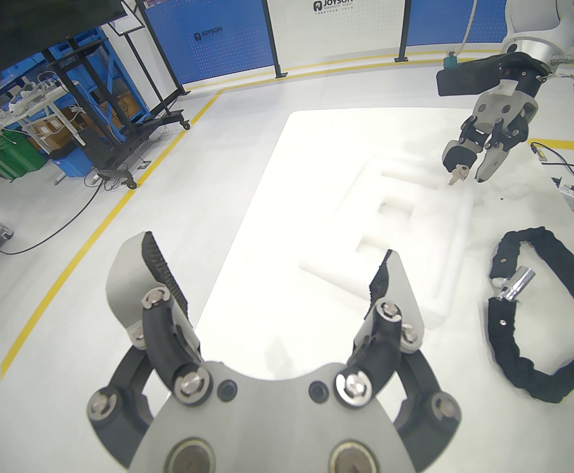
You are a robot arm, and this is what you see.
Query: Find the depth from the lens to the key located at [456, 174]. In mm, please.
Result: 335
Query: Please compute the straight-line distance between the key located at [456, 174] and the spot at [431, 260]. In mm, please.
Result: 168
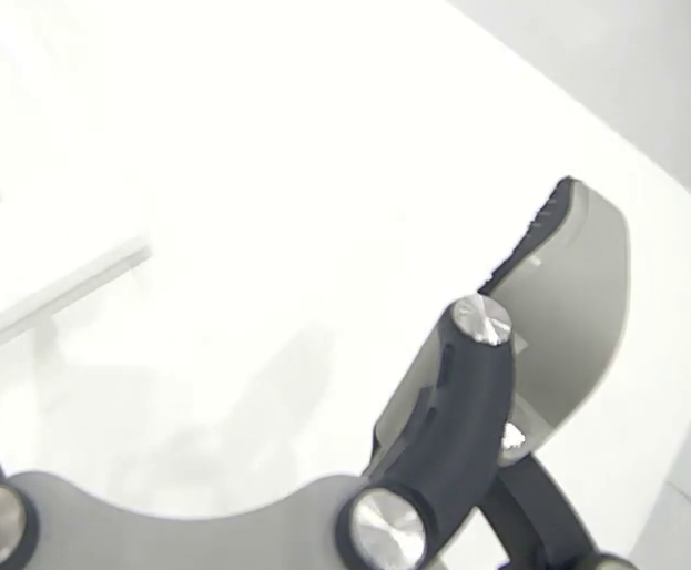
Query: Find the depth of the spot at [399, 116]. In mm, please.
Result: 307
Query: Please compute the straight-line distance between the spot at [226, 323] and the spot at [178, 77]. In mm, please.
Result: 133
